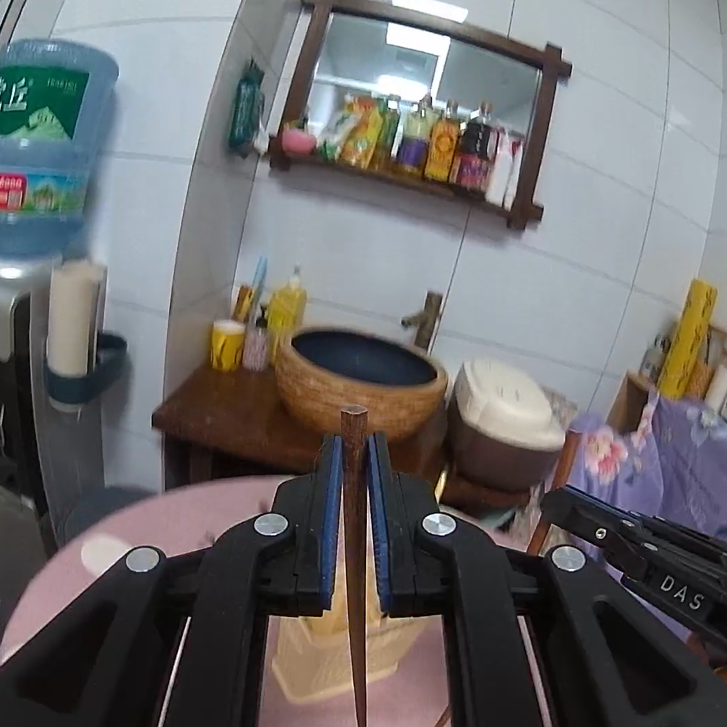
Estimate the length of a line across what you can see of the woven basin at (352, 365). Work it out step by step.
Real size ≈ 33.8 cm
Edges: (276, 374), (443, 392)
Size in the image = √((443 - 276)² + (392 - 374)²) = 168 px
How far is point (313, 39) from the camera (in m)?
0.91
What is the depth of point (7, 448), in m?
0.55
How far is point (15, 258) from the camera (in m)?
0.53
